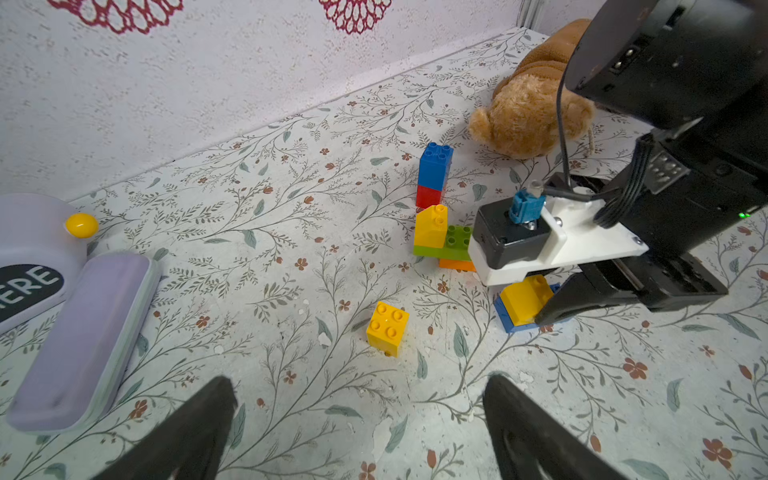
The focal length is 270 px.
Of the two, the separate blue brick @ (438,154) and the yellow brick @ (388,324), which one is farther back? separate blue brick
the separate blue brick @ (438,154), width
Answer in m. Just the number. 0.034
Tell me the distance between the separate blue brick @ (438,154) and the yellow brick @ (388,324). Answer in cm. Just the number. 19.1
